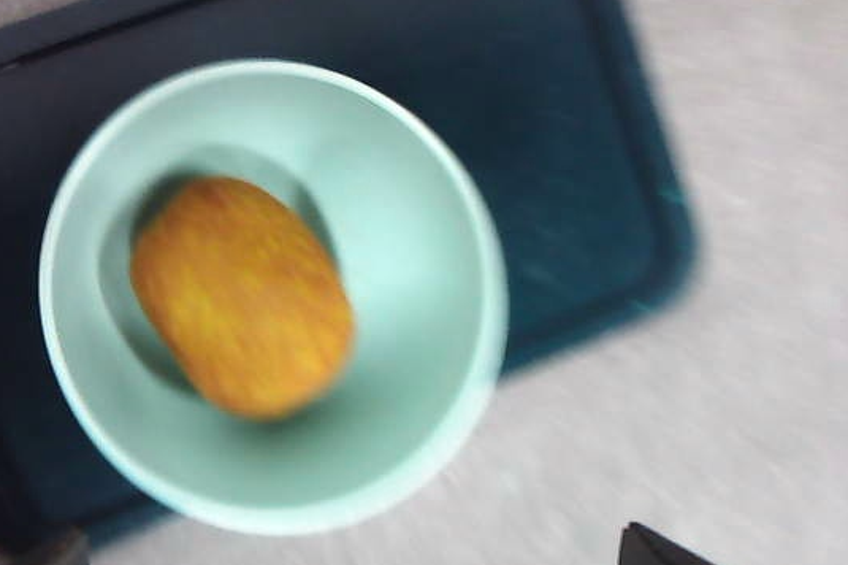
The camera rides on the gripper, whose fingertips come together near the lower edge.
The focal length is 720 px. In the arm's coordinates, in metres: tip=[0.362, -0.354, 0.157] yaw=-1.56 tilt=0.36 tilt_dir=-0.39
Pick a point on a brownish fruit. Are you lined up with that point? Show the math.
Brownish fruit: at (238, 286)
Going straight down, the gripper lands at: (318, 466)
Gap right in the image ≈ -0.022 m
Gap up in the image ≈ 0.052 m
Image right, in the arm's axes = (cos(yaw), sin(yaw)) = (cos(-1.56), sin(-1.56)) = (0.011, -1.000)
Image up, in the arm's axes = (-sin(yaw), cos(yaw)) = (1.000, 0.011)
Move = gap right × image right + gap up × image up = -0.022 × (0.011, -1.000) + 0.052 × (1.000, 0.011) = (0.052, 0.023) m
Target = tip + move = (0.362, -0.354) + (0.052, 0.023) = (0.414, -0.331) m
Distance to move = √(0.052² + 0.023²) = 0.057 m
Lined up (within 0.02 m)? 0.057 ≥ 0.02, so no
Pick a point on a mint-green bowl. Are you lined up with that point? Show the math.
Mint-green bowl: at (301, 130)
Going straight down, the gripper lands at: (318, 466)
Gap right in the image ≈ -0.003 m
Gap up in the image ≈ 0.100 m
Image right, in the arm's axes = (cos(yaw), sin(yaw)) = (cos(-1.56), sin(-1.56)) = (0.011, -1.000)
Image up, in the arm's axes = (-sin(yaw), cos(yaw)) = (1.000, 0.011)
Move = gap right × image right + gap up × image up = -0.003 × (0.011, -1.000) + 0.100 × (1.000, 0.011) = (0.100, 0.004) m
Target = tip + move = (0.362, -0.354) + (0.100, 0.004) = (0.462, -0.350) m
Distance to move = √(0.100² + 0.004²) = 0.100 m
Lined up (within 0.02 m)? 0.100 ≥ 0.02, so no
